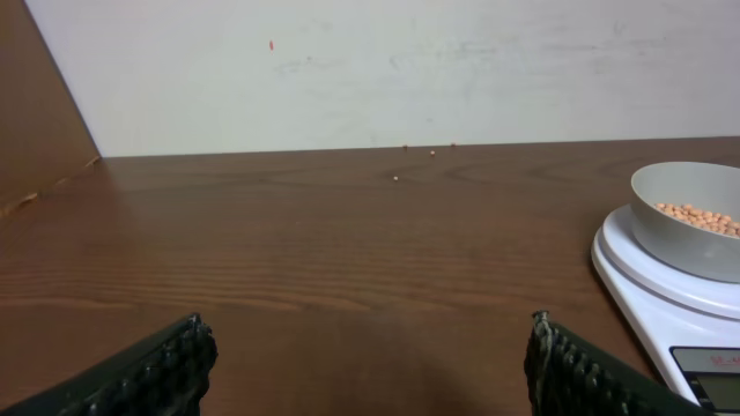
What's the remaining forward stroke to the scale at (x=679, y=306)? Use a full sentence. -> The gripper's remaining advance to be level with the scale at (x=679, y=306) is 13.8 cm.
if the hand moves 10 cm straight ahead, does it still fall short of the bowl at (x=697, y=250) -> yes
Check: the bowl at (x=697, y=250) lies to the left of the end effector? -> no
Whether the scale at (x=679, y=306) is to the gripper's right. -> yes
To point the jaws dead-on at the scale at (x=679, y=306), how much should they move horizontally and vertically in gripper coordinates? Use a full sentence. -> The alignment correction needed for the scale at (x=679, y=306) in the end effector's frame is 22.0 cm to the right and 10.8 cm down.
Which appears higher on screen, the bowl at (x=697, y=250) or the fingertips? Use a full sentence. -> The bowl at (x=697, y=250) is higher in the shot.
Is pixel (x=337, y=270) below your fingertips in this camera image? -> No.
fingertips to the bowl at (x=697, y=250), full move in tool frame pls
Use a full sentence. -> Using the gripper's own axes, the move from the fingertips to the bowl at (x=697, y=250) is 22.5 cm to the right, 6.7 cm down and 14.8 cm forward.
